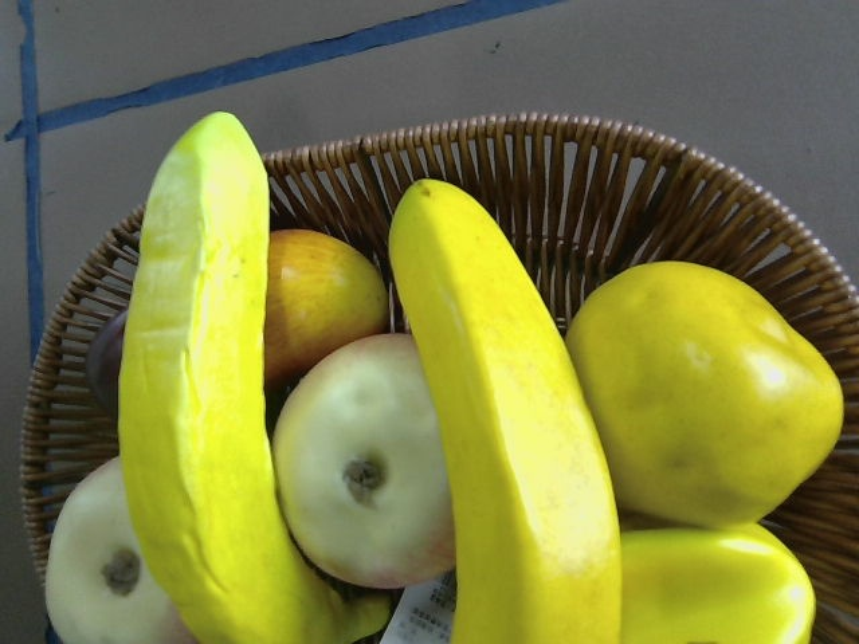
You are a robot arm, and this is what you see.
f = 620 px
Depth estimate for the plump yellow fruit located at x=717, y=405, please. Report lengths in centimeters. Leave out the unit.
15.1
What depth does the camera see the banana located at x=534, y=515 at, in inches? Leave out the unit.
5.4
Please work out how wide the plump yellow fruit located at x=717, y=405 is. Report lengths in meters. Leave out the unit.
0.063
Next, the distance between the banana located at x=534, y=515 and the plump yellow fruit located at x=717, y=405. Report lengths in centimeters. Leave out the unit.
5.4
